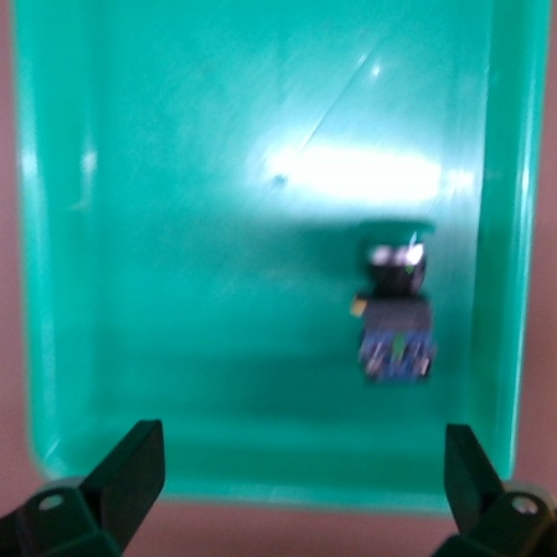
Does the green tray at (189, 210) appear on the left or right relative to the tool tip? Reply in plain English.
Compared with the jaws, the green tray at (189, 210) is off to the left.
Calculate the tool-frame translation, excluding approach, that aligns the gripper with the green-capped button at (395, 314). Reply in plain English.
The sideways and vertical offset from the gripper's axis to the green-capped button at (395, 314) is 1.5 inches to the right and 1.0 inches up.
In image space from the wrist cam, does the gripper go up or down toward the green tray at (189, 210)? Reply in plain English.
Going by the hand-eye camera, the hand must shift toward the green tray at (189, 210) up.
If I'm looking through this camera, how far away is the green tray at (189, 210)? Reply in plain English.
The estimated depth of the green tray at (189, 210) from the camera is 10.2 inches.
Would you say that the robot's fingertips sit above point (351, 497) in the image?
Yes.
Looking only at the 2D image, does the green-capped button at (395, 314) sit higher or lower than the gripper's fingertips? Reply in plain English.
In the 2D image, the green-capped button at (395, 314) appears higher than the gripper's fingertips.
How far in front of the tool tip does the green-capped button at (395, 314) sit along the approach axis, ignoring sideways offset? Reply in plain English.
The axial distance from the jaws to the green-capped button at (395, 314) is 2.7 inches.
